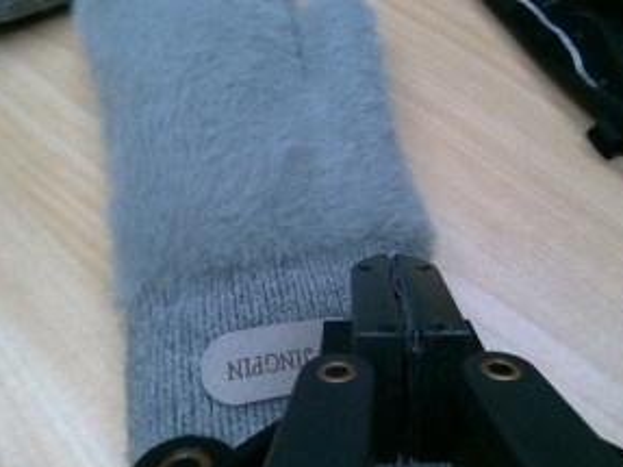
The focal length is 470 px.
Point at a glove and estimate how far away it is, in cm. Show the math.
Location: (263, 194)
Edge pixels: (111, 228), (412, 190)
Apparent size = sqrt((412 - 111)^2 + (228 - 190)^2) = 303 px
True size ≈ 9.3 cm
Distance from the camera = focal length * true size / apparent size = 470 * 9.3 / 303 = 14.4 cm
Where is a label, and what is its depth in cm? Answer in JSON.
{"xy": [255, 359], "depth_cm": 10.5}
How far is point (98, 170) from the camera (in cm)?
16.4
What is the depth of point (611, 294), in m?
0.149
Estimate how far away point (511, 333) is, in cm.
14.2
